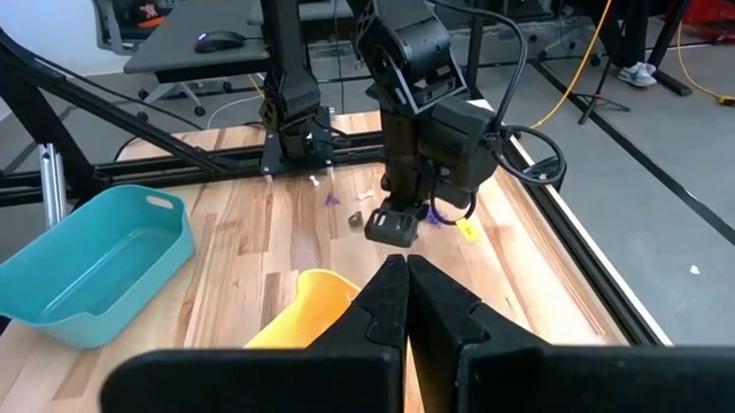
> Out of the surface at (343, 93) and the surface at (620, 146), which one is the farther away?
The surface at (343, 93), by depth.
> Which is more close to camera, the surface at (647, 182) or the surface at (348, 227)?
It's the surface at (348, 227).
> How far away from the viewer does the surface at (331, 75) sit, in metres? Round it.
That's 2.9m.
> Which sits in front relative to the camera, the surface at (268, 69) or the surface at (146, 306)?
The closer one is the surface at (146, 306).
